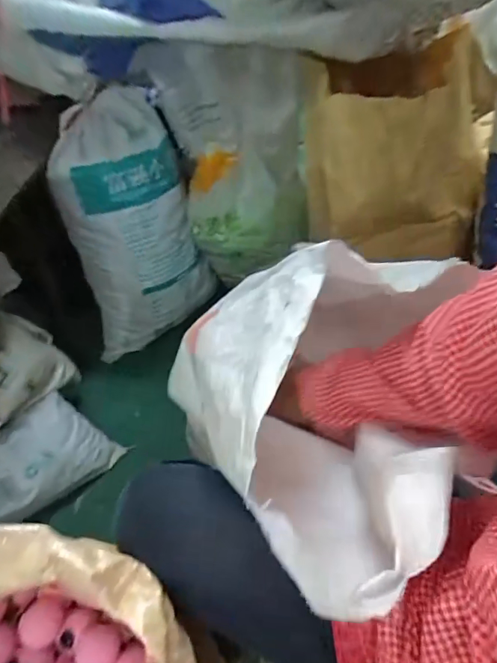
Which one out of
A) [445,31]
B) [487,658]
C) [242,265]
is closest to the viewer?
[487,658]

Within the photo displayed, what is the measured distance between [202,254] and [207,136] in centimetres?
31.2

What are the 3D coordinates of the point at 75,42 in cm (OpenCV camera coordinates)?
(-37.2, -62.1, 96.8)

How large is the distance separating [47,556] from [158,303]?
2.699 ft

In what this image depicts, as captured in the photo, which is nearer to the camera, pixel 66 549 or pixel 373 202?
pixel 66 549

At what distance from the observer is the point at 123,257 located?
1070mm

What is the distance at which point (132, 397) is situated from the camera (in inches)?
45.81

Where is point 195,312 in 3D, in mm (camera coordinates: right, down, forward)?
(-147, -53, 1253)

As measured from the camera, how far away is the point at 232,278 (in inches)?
47.87

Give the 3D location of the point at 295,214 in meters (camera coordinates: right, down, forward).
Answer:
(0.105, -0.263, 1.011)

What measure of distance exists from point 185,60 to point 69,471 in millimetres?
859

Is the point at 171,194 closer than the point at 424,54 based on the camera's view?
No

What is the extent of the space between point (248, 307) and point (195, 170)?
0.69 meters

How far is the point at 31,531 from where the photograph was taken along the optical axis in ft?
1.35

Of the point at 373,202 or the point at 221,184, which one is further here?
the point at 221,184

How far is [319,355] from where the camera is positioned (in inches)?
28.62

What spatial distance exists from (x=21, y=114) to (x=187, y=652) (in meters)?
1.08

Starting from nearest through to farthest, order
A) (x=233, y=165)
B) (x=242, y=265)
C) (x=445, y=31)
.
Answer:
(x=445, y=31) → (x=233, y=165) → (x=242, y=265)

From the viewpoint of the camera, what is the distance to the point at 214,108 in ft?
2.90

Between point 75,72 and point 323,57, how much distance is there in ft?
1.80

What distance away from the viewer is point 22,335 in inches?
40.01

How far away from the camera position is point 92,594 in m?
0.39

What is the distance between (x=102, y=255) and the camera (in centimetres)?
107.5
